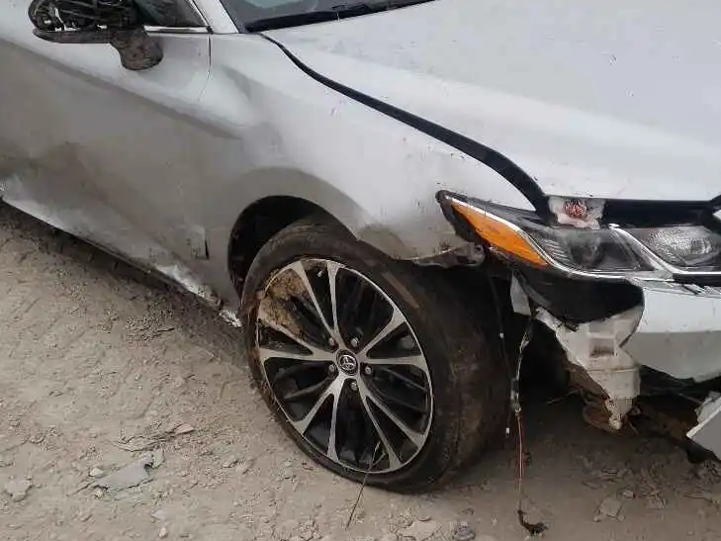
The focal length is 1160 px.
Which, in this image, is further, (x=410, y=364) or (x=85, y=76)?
(x=85, y=76)

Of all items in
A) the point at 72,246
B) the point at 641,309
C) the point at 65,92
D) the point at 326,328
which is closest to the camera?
the point at 641,309

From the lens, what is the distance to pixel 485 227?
7.90ft

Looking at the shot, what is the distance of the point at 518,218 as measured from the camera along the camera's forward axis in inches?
94.4

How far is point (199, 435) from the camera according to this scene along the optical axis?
3.26 metres

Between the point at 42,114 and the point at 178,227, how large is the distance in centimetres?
65

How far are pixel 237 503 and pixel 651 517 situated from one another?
102 centimetres

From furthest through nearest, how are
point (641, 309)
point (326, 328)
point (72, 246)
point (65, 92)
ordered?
point (72, 246)
point (65, 92)
point (326, 328)
point (641, 309)

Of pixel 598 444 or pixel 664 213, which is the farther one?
pixel 598 444

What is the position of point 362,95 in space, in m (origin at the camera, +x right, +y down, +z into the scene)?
(0.00, -0.41, 2.68)

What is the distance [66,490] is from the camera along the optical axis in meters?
3.08

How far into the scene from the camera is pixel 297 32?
2.93m

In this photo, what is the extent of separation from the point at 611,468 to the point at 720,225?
34.3 inches

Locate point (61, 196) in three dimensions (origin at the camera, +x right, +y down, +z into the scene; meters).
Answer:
(-0.93, -0.23, 3.62)

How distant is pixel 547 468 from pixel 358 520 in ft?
1.66

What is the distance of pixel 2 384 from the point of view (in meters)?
3.56

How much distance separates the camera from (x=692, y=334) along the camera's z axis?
2.29m

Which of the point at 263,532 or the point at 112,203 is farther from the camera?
the point at 112,203

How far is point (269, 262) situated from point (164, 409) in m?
0.69

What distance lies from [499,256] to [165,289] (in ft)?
6.10

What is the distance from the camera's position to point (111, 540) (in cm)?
290

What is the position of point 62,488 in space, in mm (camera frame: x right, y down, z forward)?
(-770, 559, 3095)

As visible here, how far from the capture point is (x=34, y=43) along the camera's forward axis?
345cm
